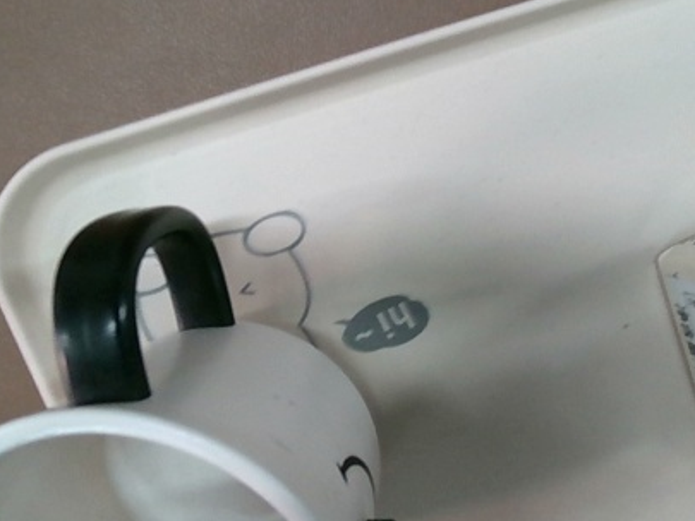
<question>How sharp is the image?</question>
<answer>Slightly soft and blurry</answer>
<question>Estimate the true distance between the point at (x=90, y=204) and the cream tray at (x=534, y=148). Roughly is fine.</question>
<answer>The cream tray at (x=534, y=148) lies at a distance from the point at (x=90, y=204) of about 137 millimeters.</answer>
<question>Which is further into the scene, the point at (x=371, y=108) or the black loop handle at (x=124, y=304)?</question>
<answer>Of the point at (x=371, y=108) and the black loop handle at (x=124, y=304), the one farther from the camera is the point at (x=371, y=108).</answer>
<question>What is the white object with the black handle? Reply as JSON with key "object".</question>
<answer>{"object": "mug"}</answer>
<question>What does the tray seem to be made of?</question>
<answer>The tray looks like it is made of smooth, matte plastic.</answer>
